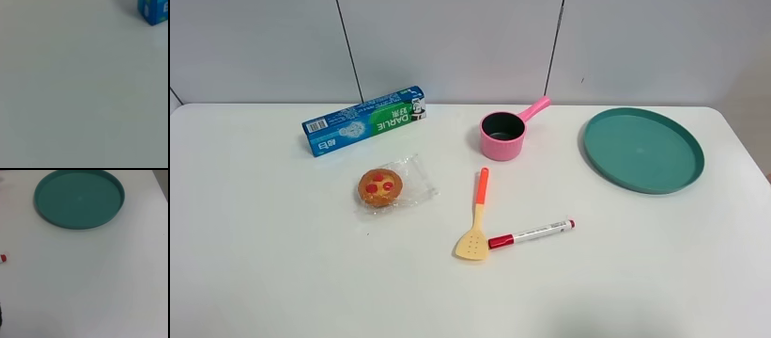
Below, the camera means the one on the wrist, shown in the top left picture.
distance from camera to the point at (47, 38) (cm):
56.6
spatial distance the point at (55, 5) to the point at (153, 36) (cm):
14.3
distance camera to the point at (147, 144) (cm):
44.7
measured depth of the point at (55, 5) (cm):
61.3
